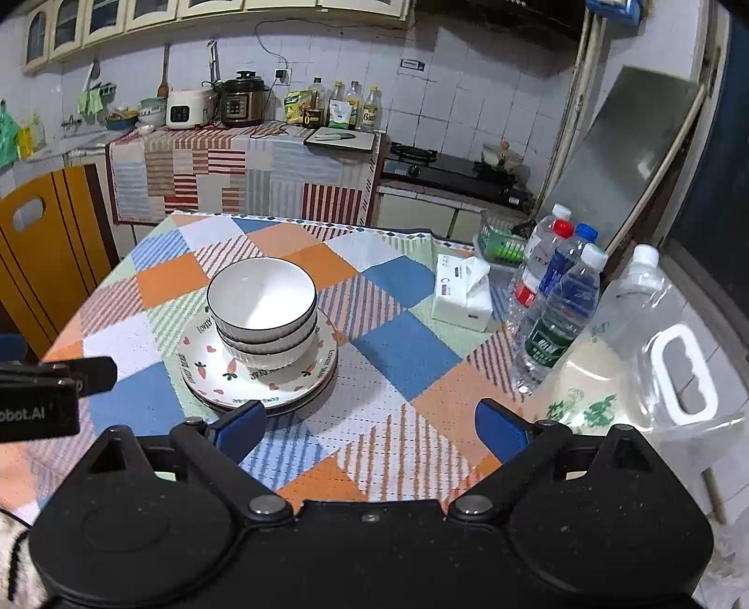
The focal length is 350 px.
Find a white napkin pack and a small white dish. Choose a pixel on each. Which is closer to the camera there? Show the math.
White napkin pack: pixel (461, 280), depth ~ 55.1 cm
Small white dish: pixel (258, 299), depth ~ 40.3 cm
Comparison: 40.3 < 55.1
Closer: small white dish
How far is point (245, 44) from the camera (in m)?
1.250
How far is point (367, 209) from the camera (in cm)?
143.4
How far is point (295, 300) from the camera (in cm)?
39.1
